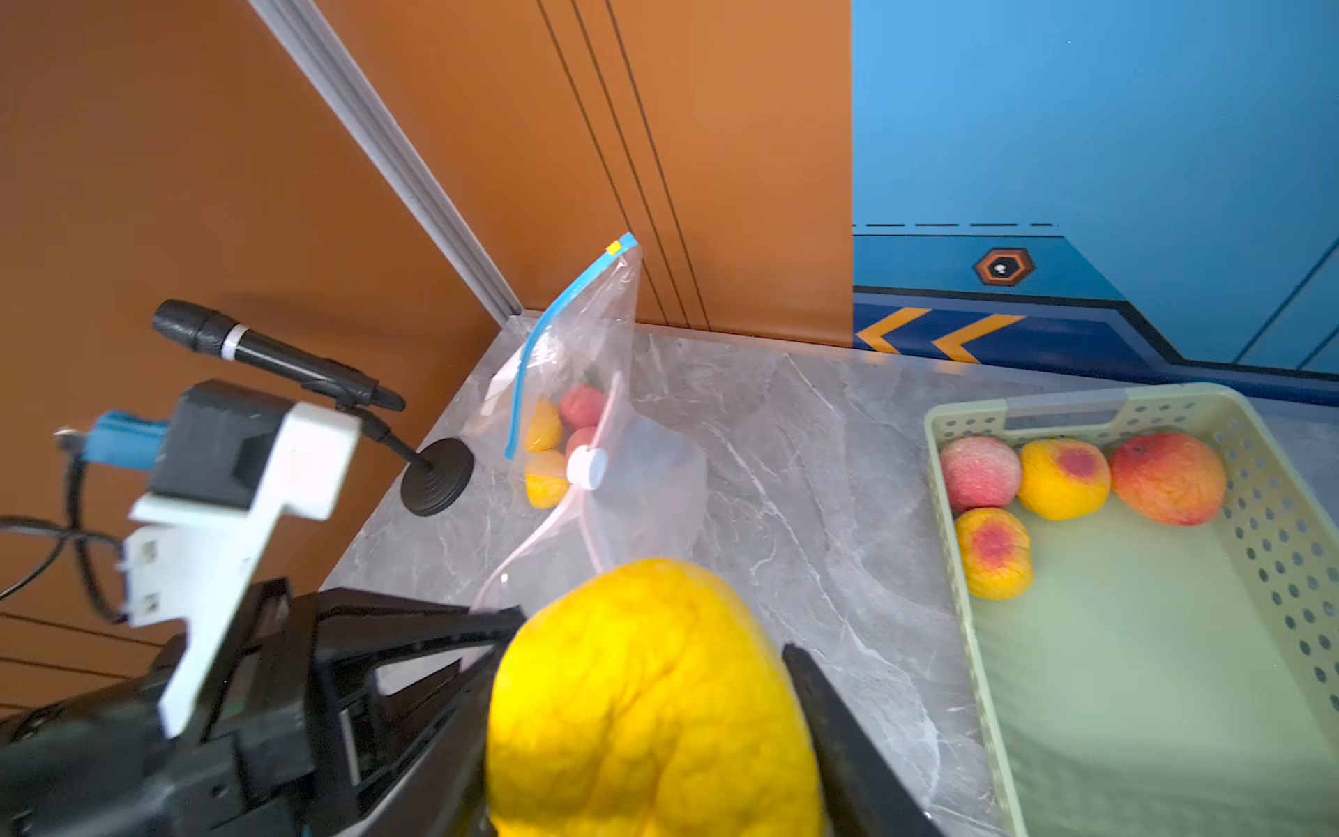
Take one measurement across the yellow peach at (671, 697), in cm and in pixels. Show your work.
Actual size ≈ 4.8 cm
Edge pixels: (491, 697), (796, 697)
Apparent size = 796 - 491 = 305 px
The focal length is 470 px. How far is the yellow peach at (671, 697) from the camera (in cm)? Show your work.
Depth = focal length * actual size / apparent size = 470 * 4.8 / 305 = 7.4 cm
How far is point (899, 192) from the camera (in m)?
0.434
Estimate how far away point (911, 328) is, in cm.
54.6
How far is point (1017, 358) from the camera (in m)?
0.514
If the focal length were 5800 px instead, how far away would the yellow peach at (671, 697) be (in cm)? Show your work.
Depth = focal length * actual size / apparent size = 5800 * 4.8 / 305 = 91.3 cm
